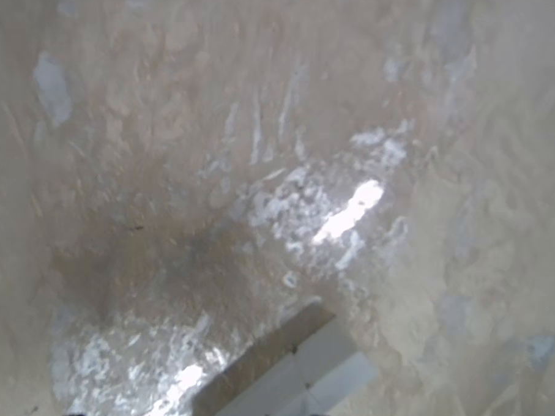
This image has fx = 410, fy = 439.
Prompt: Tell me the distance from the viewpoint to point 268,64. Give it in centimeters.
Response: Roughly 10.5 centimeters.

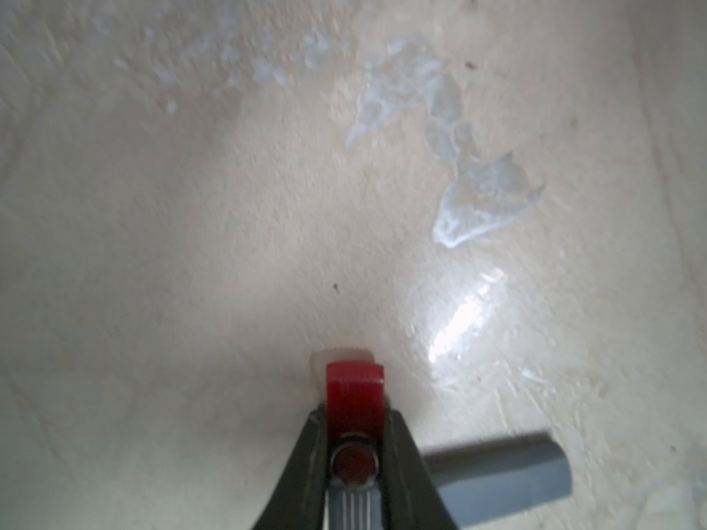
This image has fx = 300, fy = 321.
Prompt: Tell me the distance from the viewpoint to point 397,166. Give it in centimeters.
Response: Roughly 7.8 centimeters.

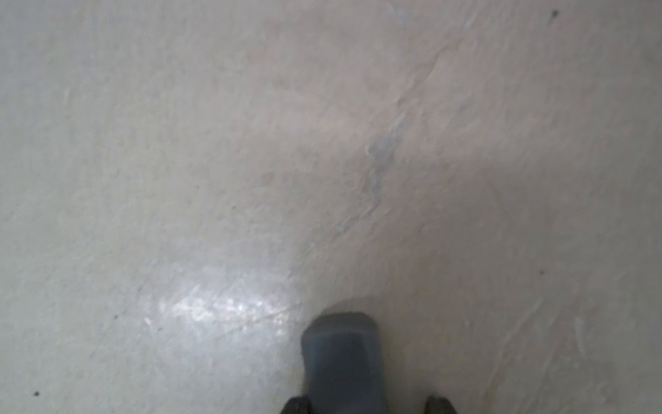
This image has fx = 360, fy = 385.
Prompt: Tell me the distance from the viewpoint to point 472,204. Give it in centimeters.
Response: Roughly 8.4 centimeters.

